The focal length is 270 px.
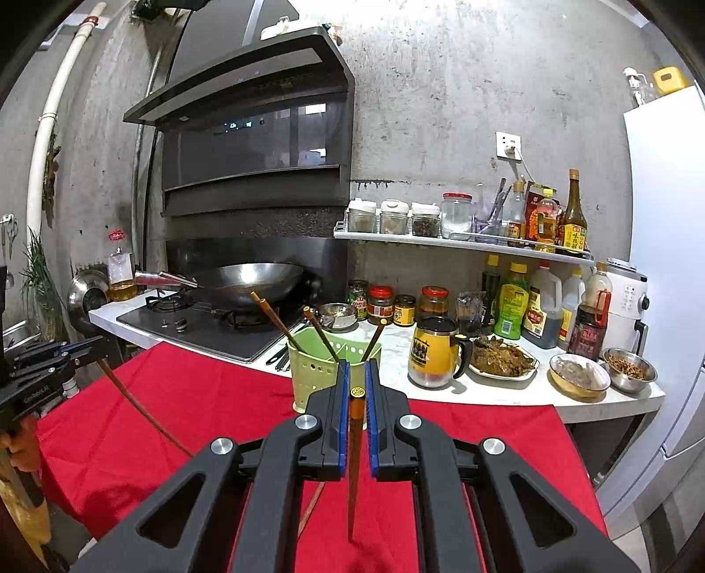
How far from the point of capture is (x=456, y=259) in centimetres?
80.5

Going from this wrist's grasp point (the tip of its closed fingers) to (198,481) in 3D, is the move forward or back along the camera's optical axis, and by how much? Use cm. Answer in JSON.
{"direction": "back", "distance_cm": 8.7}

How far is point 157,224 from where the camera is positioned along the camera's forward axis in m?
1.07

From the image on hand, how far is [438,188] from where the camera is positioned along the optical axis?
2.499ft

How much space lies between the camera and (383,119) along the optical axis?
0.73 m

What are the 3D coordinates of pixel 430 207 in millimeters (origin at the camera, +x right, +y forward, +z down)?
(205, 695, -256)

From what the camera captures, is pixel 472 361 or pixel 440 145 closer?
pixel 472 361

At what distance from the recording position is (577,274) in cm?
63.8

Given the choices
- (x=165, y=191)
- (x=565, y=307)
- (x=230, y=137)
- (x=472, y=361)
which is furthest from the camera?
(x=165, y=191)

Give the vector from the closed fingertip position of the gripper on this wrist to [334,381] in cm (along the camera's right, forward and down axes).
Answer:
(-3.2, 26.0, 8.1)

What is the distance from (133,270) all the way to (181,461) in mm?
1228

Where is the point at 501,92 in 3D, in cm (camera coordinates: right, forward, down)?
(48.2, 59.8, -69.0)

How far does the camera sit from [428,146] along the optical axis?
2.390ft

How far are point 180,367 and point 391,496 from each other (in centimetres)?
52.5

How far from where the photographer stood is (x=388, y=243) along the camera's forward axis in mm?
848

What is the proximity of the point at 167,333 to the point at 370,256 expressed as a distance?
692 mm

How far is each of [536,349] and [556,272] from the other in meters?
0.25

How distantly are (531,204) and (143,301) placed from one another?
1.57 m

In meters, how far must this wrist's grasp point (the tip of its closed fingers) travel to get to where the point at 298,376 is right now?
0.32

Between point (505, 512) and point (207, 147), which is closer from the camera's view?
point (505, 512)

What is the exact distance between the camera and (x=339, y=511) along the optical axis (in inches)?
10.15

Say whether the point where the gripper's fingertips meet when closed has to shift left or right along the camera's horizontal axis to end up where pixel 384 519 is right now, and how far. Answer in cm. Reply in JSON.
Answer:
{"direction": "right", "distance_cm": 3.4}

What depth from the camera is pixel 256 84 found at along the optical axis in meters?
0.65

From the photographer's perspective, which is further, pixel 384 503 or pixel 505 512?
pixel 384 503

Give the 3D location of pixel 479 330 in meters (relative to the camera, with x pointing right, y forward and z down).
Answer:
(0.380, 0.773, 0.088)

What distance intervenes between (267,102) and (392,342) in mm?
900

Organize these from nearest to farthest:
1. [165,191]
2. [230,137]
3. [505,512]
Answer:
1. [505,512]
2. [230,137]
3. [165,191]
